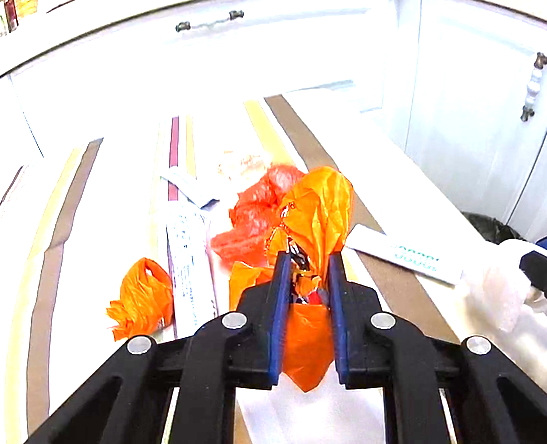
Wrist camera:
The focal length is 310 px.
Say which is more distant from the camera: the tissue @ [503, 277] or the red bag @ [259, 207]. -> red bag
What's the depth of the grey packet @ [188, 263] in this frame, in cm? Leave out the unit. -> 20.2
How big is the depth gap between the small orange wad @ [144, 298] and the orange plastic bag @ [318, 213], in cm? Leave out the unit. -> 5.5
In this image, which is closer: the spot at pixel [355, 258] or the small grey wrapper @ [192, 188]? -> spot at pixel [355, 258]
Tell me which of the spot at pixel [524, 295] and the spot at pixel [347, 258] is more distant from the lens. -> spot at pixel [347, 258]
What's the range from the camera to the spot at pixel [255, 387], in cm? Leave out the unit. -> 7.1
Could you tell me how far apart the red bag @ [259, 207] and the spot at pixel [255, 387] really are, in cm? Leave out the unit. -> 15.9
